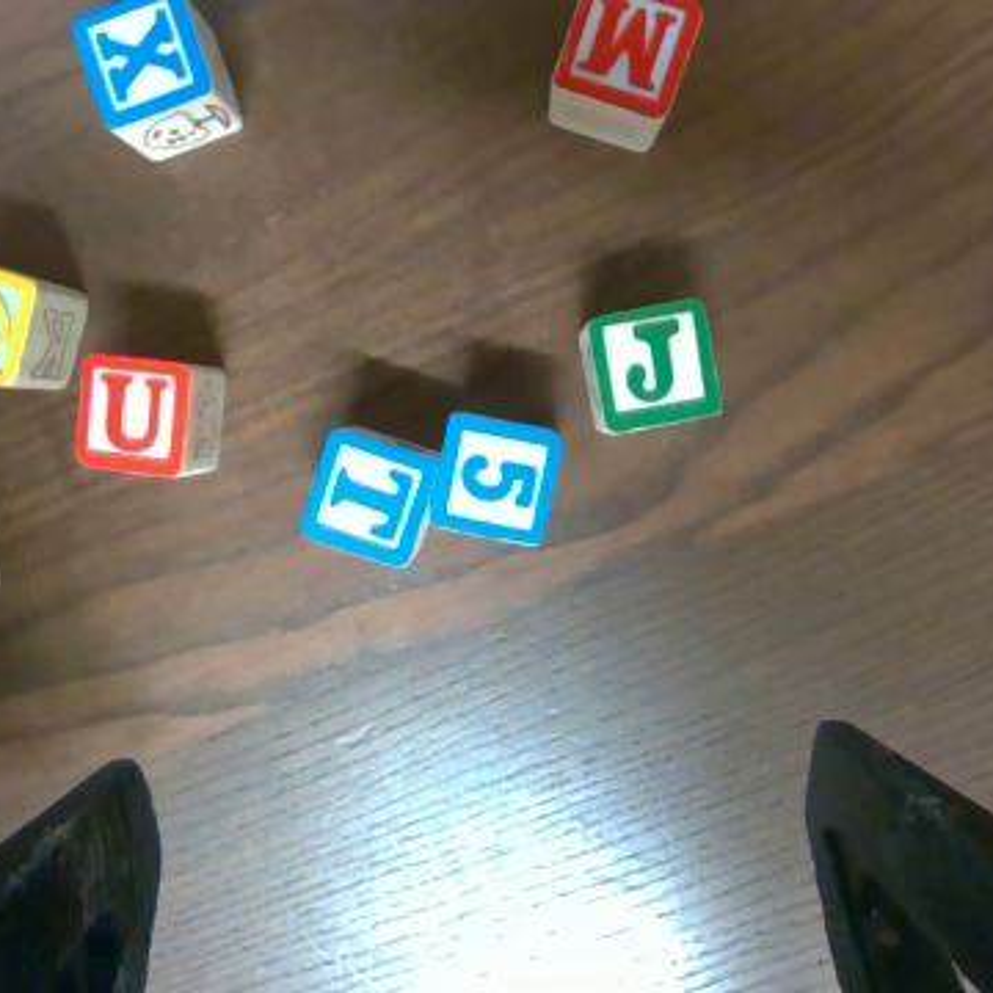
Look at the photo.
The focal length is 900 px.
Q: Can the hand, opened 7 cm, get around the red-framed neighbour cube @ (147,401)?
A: Yes.
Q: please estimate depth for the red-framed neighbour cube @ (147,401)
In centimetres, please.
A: 23.8
